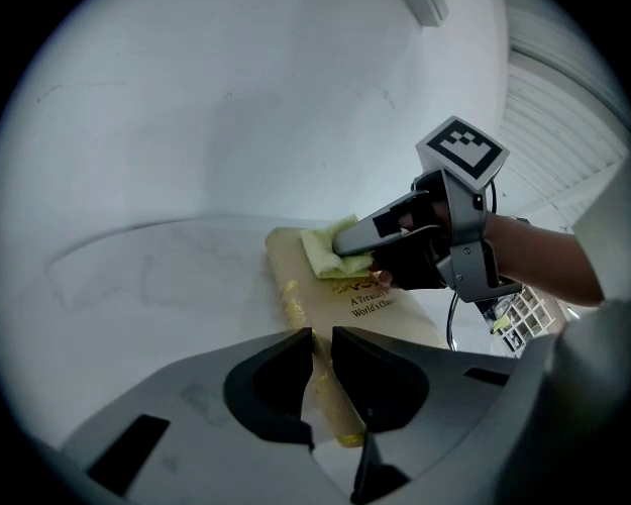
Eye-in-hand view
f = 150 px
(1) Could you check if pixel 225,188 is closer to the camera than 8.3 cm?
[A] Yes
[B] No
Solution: [B] No
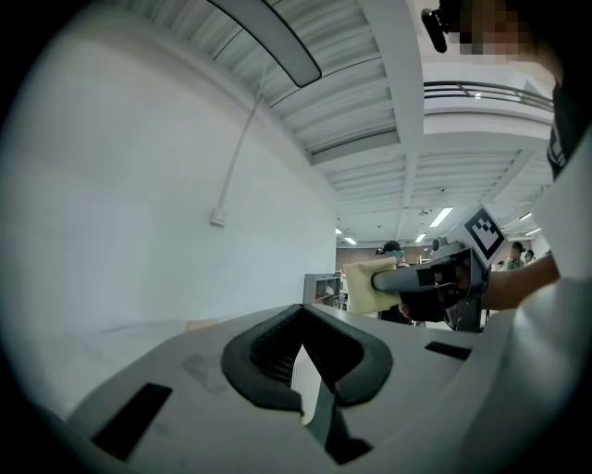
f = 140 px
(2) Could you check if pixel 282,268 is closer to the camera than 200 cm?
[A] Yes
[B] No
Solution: [A] Yes
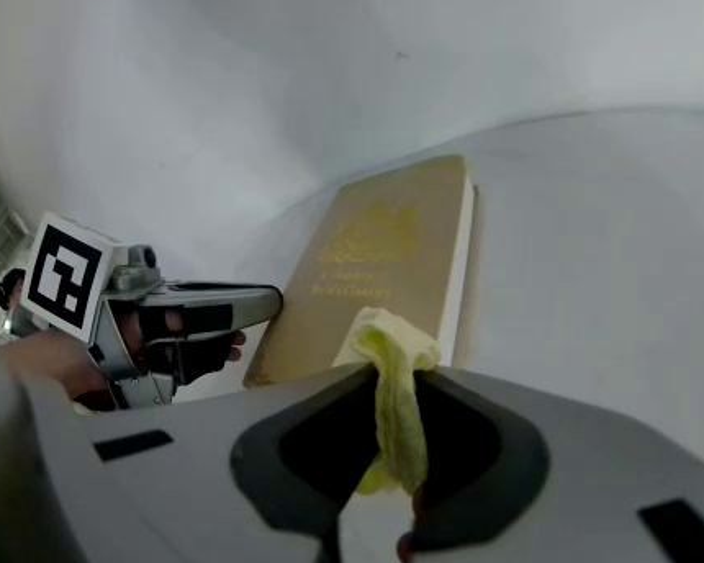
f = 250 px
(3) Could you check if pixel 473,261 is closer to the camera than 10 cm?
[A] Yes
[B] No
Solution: [B] No
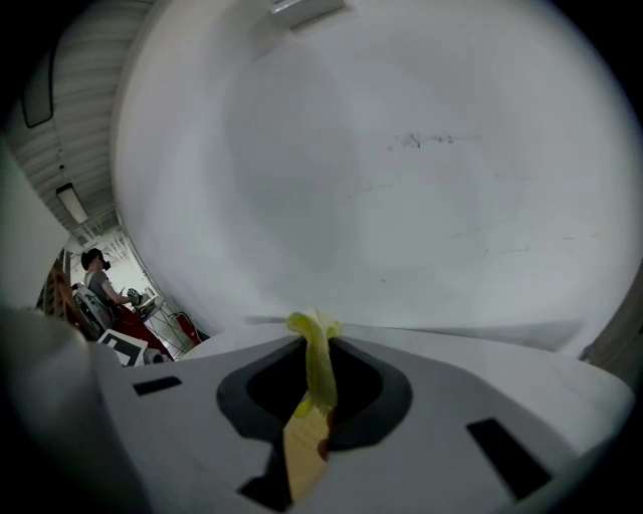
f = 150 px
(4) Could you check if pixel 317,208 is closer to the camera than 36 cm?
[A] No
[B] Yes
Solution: [B] Yes
